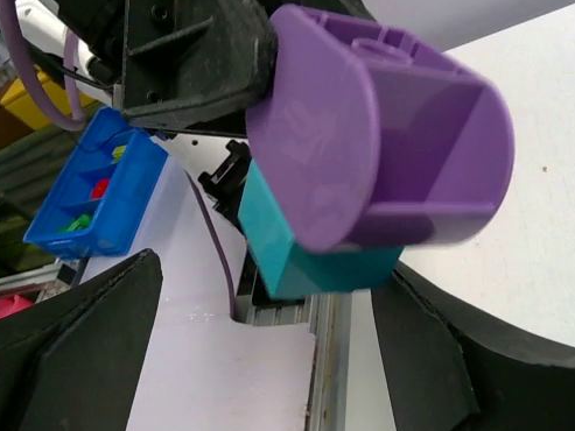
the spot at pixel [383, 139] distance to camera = 8.5 cm.
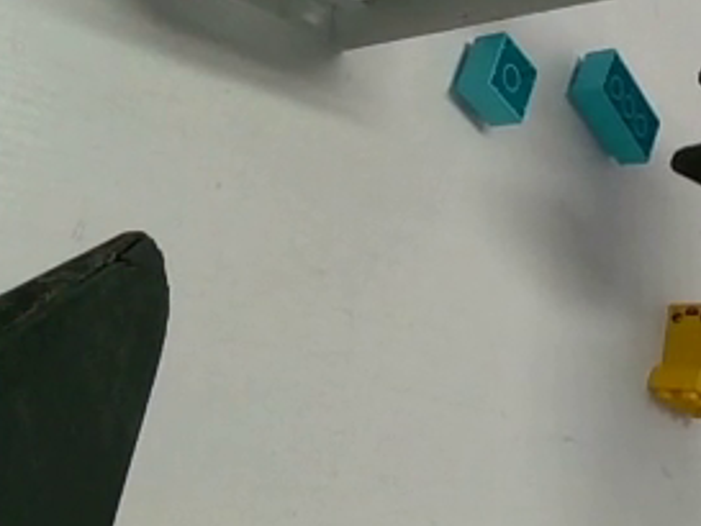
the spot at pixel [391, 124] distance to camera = 43.9 cm.
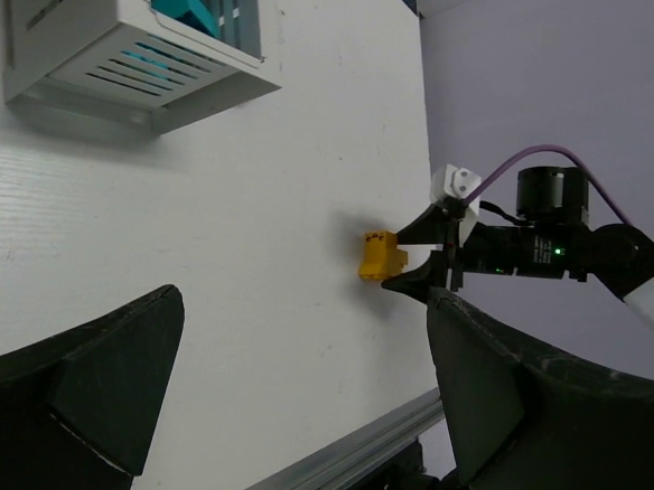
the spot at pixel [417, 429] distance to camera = 65.2 cm.
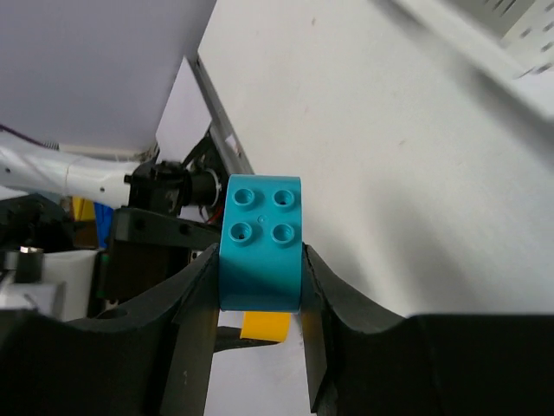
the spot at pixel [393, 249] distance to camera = 33.2 cm.
